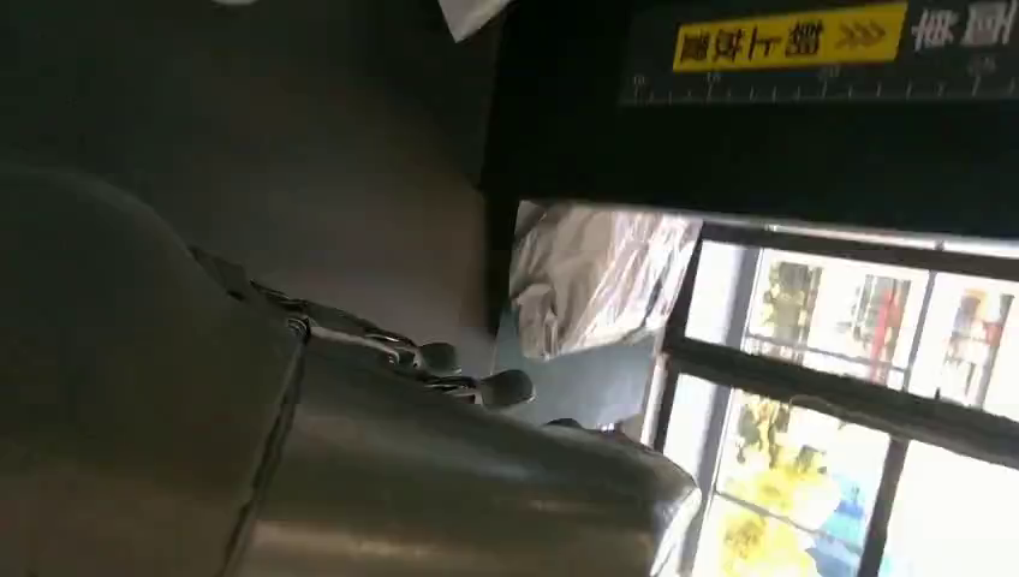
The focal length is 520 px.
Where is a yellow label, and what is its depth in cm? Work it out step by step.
Position in the image: (847, 35)
Edge pixels: (676, 45), (901, 31)
Apparent size = sqrt((901 - 676)**2 + (45 - 31)**2) = 225 px
Real size ~ 9.2 cm
Depth = focal length * real size / apparent size = 520 * 9.2 / 225 = 21.3 cm
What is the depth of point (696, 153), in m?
0.249
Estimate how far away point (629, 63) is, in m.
0.277
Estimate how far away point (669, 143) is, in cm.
25.9
